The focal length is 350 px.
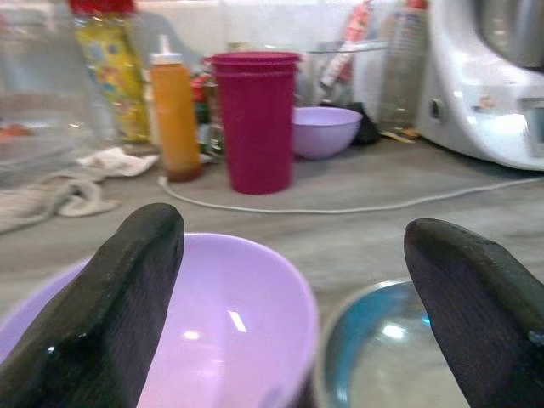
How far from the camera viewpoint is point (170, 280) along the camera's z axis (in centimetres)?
9.1

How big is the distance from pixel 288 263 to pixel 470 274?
0.124 m

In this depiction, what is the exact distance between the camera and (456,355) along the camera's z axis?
0.253 ft

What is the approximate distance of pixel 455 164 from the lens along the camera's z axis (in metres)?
0.512

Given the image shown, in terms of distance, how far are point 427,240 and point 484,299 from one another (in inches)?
0.96

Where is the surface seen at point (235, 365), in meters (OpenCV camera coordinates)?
(-0.021, 0.088, 0.183)

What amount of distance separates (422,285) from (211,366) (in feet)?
0.452

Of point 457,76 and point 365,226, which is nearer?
point 365,226

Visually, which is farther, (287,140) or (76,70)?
(76,70)

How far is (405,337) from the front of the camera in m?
0.206

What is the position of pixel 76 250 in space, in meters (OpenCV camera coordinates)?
(-0.191, 0.046, 0.327)

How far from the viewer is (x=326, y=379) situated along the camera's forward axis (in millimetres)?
162

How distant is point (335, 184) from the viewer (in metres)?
0.455

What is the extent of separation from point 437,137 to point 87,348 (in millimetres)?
606

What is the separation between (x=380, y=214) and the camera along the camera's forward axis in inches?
14.75

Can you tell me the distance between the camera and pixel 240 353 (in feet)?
0.612

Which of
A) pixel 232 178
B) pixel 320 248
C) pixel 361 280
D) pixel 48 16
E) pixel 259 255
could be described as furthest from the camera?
pixel 48 16

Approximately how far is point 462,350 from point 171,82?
16.94 inches

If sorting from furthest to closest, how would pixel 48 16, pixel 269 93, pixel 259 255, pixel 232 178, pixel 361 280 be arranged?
pixel 48 16 → pixel 232 178 → pixel 269 93 → pixel 361 280 → pixel 259 255

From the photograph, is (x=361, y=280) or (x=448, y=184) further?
(x=448, y=184)

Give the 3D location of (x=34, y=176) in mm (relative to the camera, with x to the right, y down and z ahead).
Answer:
(-306, -33, 431)

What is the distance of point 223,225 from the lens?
365 mm

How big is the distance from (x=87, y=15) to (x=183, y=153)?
305 mm
